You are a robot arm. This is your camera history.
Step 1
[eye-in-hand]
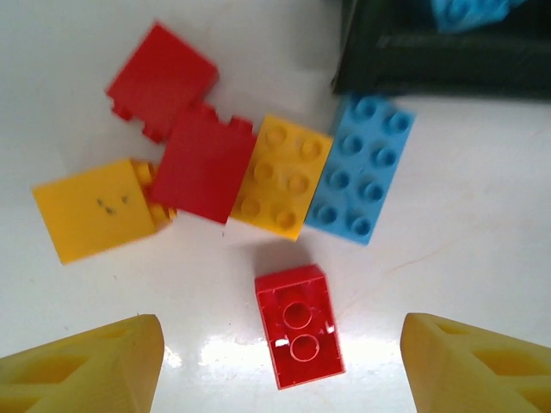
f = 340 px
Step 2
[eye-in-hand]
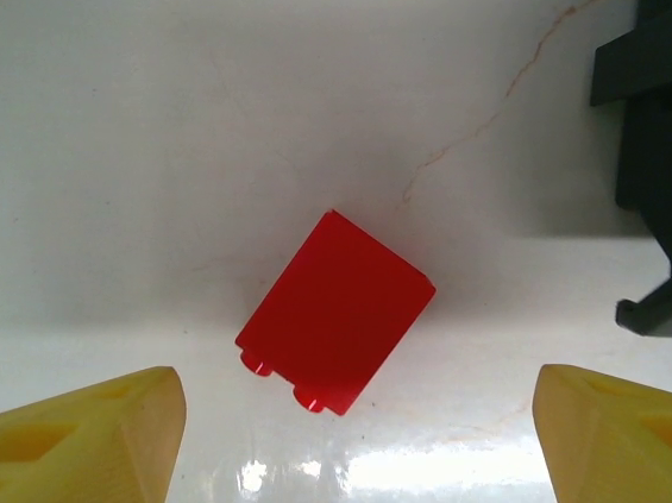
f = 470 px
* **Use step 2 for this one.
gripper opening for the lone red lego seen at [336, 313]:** 3 cm
